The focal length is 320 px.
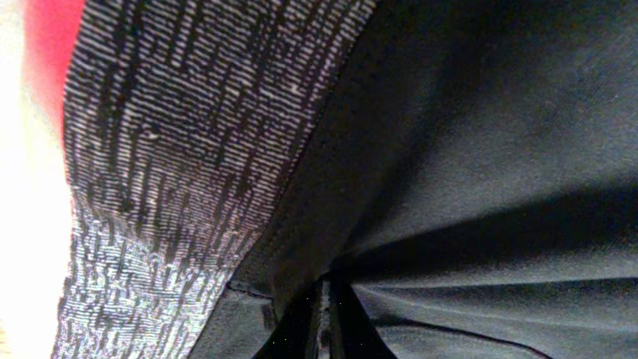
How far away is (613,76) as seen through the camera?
0.195 feet

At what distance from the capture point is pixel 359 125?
0.067 metres

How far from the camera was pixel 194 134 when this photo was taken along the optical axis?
0.060 metres

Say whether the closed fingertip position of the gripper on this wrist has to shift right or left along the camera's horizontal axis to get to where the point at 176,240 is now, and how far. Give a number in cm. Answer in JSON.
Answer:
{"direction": "left", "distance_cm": 3.1}

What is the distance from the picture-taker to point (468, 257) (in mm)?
87

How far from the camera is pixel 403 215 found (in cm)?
8.0

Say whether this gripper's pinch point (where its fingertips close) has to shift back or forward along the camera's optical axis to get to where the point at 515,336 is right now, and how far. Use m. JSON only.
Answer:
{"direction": "forward", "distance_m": 0.020}

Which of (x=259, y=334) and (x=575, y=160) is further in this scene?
(x=259, y=334)

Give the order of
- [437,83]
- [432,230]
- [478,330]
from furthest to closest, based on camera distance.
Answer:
[478,330] → [432,230] → [437,83]

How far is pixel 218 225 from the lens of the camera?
7.3cm

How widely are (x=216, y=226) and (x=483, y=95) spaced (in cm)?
6.2

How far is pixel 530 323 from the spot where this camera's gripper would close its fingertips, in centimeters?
7.5

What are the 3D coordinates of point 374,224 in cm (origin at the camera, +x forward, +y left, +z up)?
(8.3, -1.4, -1.1)

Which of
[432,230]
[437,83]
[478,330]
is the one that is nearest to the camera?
[437,83]

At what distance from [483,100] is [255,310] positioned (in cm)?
8.0

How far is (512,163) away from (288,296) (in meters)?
0.068

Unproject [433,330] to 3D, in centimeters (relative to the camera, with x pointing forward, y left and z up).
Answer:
(11.1, -3.9, -5.2)

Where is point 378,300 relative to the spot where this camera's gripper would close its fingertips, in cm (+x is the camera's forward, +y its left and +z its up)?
(0.2, -1.8, -0.3)

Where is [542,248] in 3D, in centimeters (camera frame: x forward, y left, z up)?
(8.4, -5.8, -1.8)

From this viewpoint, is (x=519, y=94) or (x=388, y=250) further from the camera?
(x=388, y=250)

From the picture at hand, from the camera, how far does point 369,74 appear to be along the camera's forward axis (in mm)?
61

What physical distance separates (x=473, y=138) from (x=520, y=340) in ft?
0.308

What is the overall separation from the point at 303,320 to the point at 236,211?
28mm

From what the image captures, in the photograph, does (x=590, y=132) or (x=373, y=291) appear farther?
(x=373, y=291)

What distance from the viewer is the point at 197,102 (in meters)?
0.057

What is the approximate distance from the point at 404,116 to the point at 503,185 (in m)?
0.031

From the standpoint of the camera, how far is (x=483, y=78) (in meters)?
0.061
